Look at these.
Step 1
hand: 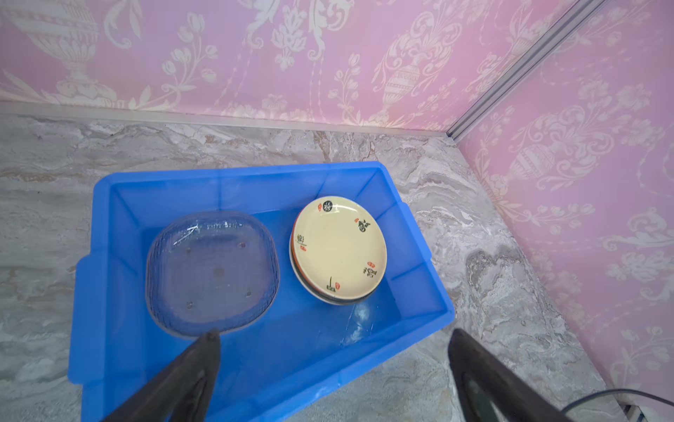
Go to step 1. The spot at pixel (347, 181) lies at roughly 39.5 centimeters from the camera.
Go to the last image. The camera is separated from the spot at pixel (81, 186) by 30.2 centimeters.
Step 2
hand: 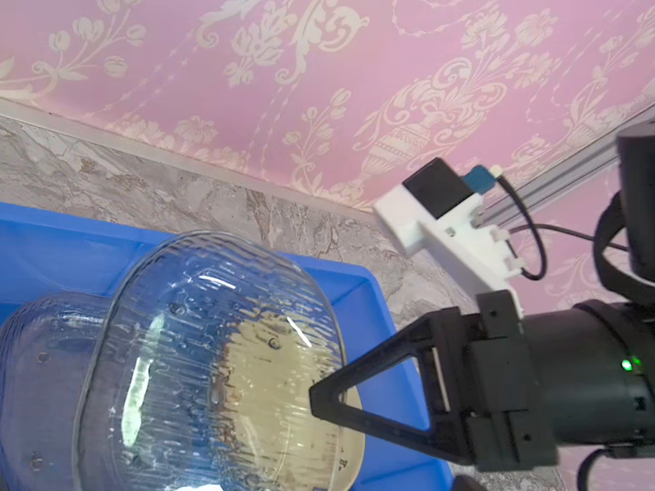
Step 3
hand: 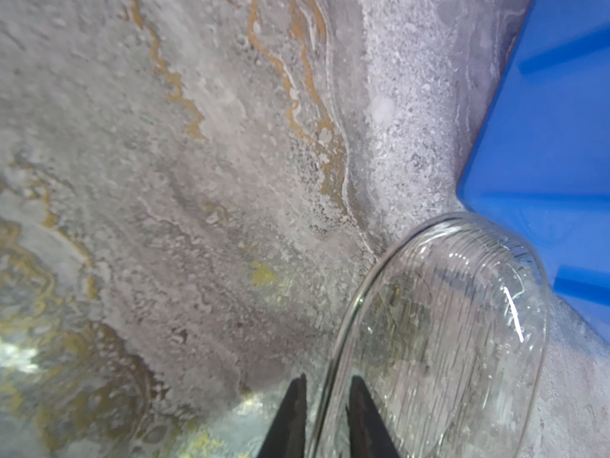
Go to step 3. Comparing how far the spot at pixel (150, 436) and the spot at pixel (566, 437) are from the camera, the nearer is the spot at pixel (150, 436).
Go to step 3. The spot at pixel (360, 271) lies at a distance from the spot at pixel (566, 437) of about 27.8 centimeters.
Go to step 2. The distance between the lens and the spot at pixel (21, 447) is 24.1 centimeters.
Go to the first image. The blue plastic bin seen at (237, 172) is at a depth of 28.5 centimeters.
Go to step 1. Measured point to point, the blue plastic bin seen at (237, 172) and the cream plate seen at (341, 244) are 18.1 centimeters apart.
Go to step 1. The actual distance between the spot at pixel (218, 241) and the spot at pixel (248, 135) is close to 20.9 centimeters.
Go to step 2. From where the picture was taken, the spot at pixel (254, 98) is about 50.3 centimeters away.
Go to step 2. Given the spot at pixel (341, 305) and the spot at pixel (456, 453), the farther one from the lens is the spot at pixel (341, 305).
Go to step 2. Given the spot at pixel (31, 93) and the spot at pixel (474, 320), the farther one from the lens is the spot at pixel (31, 93).
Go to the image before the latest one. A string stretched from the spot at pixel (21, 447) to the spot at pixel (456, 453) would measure 24.1 centimeters.
